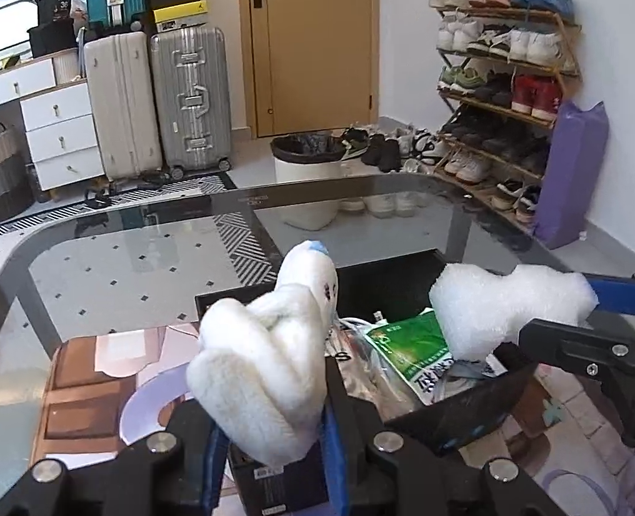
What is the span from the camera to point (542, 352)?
14.1 centimetres

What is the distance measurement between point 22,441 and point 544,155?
1.70 metres

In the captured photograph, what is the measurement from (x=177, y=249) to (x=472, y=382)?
34.1 cm

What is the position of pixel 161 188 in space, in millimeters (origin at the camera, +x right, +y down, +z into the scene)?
(-729, -335, 1686)

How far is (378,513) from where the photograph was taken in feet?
0.21

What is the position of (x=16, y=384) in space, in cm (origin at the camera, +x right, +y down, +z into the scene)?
(-24.4, 10.4, 23.1)

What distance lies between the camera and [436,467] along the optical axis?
69 millimetres

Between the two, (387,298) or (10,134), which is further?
(10,134)

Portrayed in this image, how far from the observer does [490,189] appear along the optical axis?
5.402 ft

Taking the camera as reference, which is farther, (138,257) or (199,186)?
(199,186)

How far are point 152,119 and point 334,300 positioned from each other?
175.5 cm

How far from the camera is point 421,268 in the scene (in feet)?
0.91

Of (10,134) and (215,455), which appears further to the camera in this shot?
(10,134)

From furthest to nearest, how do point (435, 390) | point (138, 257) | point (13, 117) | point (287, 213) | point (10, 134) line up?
point (13, 117) → point (10, 134) → point (287, 213) → point (138, 257) → point (435, 390)

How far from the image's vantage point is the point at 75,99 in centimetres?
137.5

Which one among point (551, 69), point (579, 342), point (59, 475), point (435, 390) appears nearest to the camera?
point (59, 475)

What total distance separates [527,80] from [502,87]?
17.9 cm

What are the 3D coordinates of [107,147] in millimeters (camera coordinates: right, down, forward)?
(-964, -530, 1547)

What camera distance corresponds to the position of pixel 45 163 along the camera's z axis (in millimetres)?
1444

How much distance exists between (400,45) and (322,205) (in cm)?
212.0

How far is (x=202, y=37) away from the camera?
146.0cm

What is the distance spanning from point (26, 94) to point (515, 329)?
1911 mm

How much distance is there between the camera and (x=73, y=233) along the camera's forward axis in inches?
17.64
